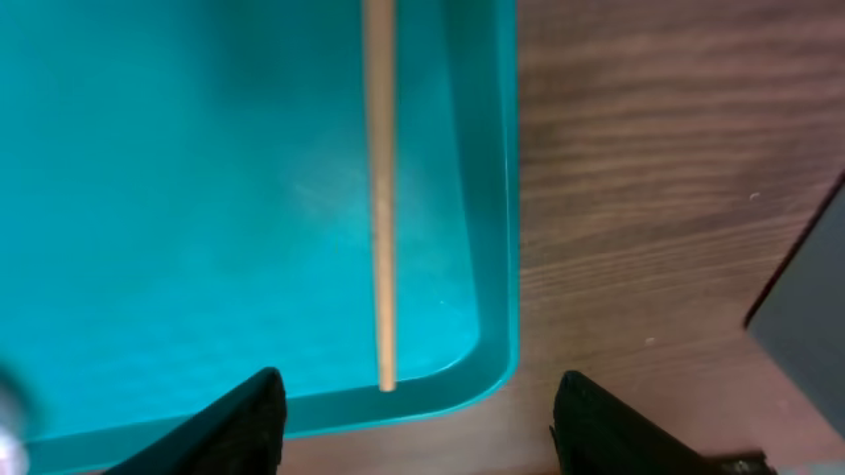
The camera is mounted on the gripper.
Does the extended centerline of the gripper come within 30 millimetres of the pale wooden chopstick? nope
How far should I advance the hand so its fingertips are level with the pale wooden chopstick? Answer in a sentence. The forward distance from the fingertips along the gripper's axis to the pale wooden chopstick is 44 millimetres.
